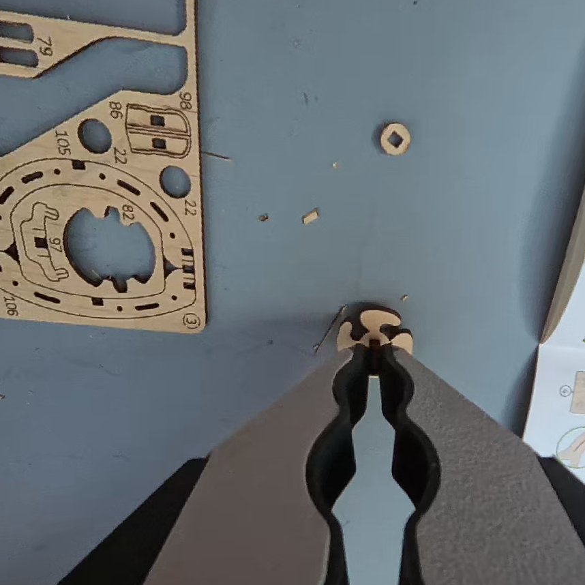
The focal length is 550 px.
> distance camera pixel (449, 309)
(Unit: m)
0.156 m.
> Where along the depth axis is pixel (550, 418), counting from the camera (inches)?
6.1 in.
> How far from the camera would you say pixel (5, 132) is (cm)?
16.0 cm.
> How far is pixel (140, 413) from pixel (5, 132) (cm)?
8.2 cm.
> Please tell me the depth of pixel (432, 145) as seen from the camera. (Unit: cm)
14.5 cm.
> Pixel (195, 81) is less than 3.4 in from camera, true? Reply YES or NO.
NO.
